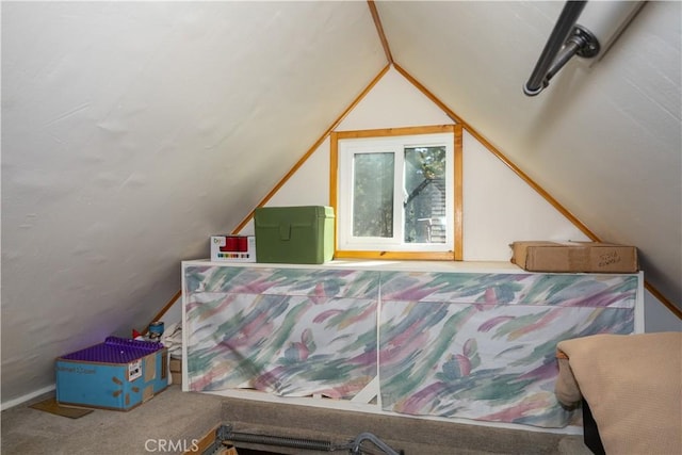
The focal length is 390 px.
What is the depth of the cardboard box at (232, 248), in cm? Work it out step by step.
Endpoints: (210, 248), (255, 248)
True size ≈ 26.2 cm
Size in pixels = 255 − 210 = 45 px
Depth = focal length × true size ÷ size in pixels = 390 × 26.2 ÷ 45 = 227.1 cm
